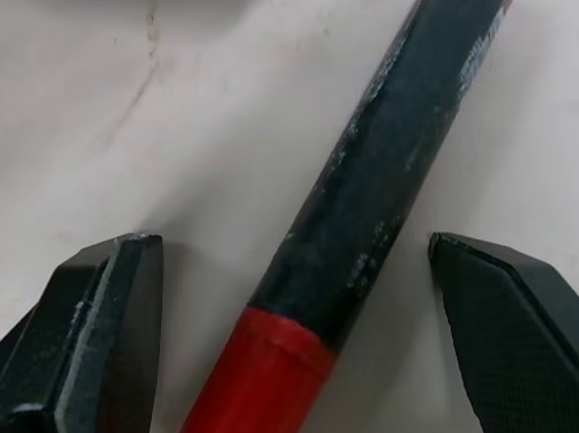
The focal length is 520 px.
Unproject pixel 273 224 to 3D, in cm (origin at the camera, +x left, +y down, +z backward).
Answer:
(0.3, 0.2, -10.4)

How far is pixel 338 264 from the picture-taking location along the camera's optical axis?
0.086 meters

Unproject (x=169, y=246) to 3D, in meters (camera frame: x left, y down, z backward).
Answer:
(0.024, 0.006, -0.101)

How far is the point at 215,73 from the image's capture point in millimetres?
112

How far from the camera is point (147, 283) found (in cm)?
8.3

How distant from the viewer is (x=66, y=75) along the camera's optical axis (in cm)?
10.9

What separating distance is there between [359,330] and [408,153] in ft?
0.113

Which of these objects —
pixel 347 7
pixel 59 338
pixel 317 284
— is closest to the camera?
pixel 59 338

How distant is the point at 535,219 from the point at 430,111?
3.2cm

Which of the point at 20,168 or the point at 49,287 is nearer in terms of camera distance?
the point at 49,287

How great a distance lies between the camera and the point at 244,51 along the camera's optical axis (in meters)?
0.113

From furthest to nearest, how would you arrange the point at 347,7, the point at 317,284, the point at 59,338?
the point at 347,7 > the point at 317,284 > the point at 59,338

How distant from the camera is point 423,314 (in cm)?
10.3

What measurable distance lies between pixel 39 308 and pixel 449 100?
79mm

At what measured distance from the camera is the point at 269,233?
103mm

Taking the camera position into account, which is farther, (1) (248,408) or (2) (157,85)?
(2) (157,85)

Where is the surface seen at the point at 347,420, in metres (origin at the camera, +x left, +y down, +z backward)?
(-0.010, 0.037, -0.095)

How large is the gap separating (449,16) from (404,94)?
1.9 centimetres

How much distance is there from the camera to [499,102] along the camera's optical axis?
116mm

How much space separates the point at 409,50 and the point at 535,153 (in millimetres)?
36

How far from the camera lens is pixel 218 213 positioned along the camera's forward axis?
4.07 inches

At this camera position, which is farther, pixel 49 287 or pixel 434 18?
pixel 434 18

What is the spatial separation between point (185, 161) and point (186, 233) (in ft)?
0.051
